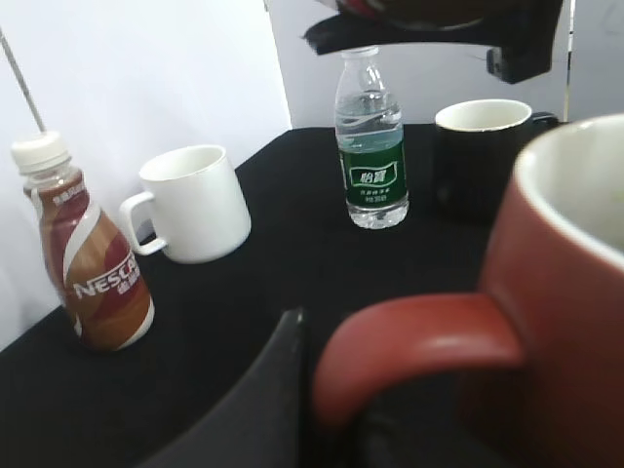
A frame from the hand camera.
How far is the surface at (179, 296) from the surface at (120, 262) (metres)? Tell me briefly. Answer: The Euclidean distance from the surface at (179, 296) to the surface at (120, 262) measures 0.075 metres.
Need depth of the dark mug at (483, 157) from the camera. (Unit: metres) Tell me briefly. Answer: The dark mug at (483, 157) appears at a camera distance of 0.415 metres.
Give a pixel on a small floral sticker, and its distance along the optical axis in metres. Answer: I can't find the small floral sticker in this picture.
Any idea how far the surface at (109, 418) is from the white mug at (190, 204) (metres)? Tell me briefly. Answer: The Euclidean distance from the surface at (109, 418) to the white mug at (190, 204) measures 0.194 metres.
